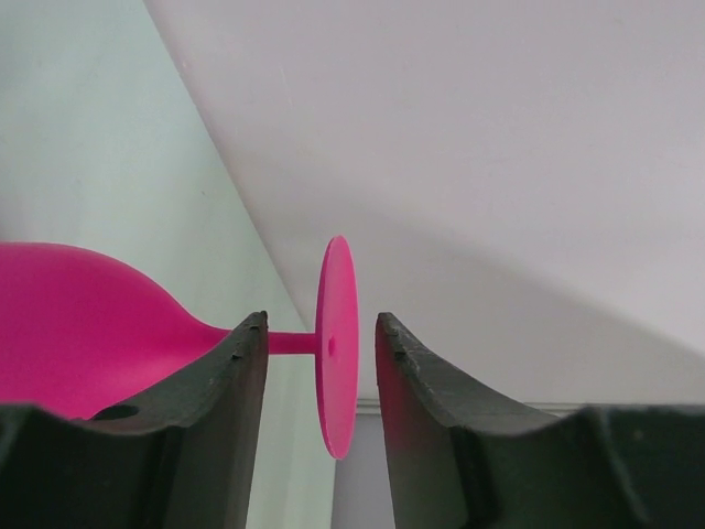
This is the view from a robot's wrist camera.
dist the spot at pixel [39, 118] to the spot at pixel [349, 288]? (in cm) 19 cm.
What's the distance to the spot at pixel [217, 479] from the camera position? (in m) 0.08 m.
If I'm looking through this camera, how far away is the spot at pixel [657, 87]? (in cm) 37 cm.
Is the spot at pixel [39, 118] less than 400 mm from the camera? Yes.
